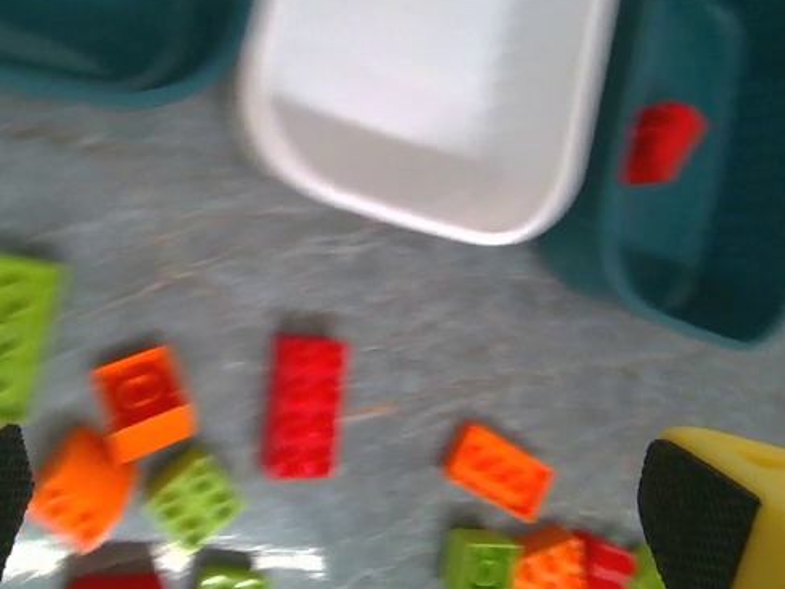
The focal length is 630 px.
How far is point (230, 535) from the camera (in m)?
0.295
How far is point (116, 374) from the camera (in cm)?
26.3
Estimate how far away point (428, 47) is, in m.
0.337
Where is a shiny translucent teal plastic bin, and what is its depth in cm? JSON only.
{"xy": [729, 4], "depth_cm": 41.8}
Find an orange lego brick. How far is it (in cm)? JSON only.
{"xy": [486, 465], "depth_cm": 34.0}
